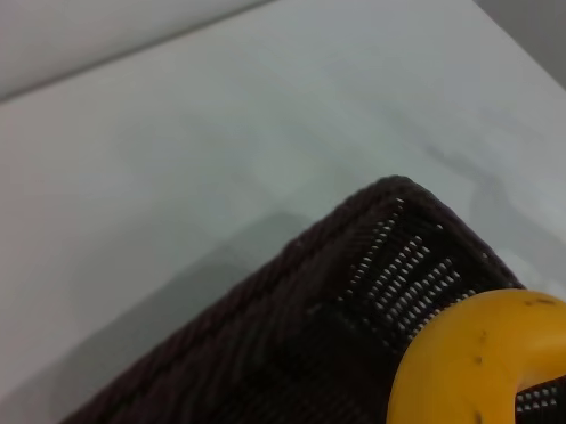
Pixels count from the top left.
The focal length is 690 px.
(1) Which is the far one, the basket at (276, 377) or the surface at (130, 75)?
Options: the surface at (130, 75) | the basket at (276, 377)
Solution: the surface at (130, 75)
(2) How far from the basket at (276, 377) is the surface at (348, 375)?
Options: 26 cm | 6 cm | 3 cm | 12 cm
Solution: 6 cm
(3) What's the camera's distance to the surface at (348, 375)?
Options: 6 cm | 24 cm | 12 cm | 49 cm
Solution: 49 cm
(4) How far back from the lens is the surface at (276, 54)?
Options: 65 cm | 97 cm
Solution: 65 cm
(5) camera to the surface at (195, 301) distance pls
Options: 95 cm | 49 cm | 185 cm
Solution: 49 cm
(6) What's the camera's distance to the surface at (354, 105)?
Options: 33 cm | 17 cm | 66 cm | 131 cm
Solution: 66 cm
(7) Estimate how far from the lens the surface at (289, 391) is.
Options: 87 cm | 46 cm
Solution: 46 cm
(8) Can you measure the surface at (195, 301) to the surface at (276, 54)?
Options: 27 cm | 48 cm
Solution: 27 cm
